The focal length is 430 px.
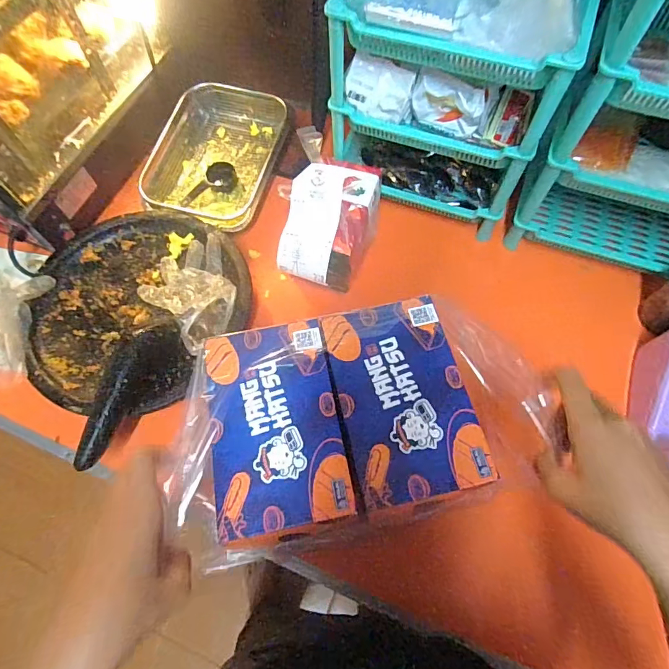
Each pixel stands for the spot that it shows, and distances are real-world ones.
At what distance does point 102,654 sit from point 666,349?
715mm

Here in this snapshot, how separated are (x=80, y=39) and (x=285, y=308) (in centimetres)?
52.2

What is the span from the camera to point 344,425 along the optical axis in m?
0.377

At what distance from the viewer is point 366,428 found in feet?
1.231

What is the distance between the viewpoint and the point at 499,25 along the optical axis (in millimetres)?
525

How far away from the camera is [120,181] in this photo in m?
0.790

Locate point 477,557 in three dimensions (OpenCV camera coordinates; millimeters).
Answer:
(190, 297, 600)

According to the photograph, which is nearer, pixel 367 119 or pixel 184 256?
pixel 367 119

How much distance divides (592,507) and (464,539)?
324 millimetres

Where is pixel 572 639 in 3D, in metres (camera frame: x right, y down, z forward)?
(0.287, 0.367, 0.550)

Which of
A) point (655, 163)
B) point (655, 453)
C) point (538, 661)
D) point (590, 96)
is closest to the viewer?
point (655, 453)

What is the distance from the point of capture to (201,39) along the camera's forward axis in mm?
791

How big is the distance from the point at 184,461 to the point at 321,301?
428mm

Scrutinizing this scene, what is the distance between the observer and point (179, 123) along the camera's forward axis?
80.6 cm

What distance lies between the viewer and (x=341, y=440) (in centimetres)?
36.7

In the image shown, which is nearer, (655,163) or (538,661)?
(538,661)

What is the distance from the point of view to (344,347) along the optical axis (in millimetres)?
404

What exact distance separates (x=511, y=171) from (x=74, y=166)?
2.273 feet

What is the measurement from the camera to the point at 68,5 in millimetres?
588

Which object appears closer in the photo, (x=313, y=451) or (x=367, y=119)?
(x=313, y=451)

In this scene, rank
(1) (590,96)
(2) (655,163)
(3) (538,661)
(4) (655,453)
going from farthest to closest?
1. (2) (655,163)
2. (3) (538,661)
3. (1) (590,96)
4. (4) (655,453)

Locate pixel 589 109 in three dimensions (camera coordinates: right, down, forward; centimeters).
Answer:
(30.3, -26.9, 50.5)

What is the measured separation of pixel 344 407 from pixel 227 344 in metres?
0.126
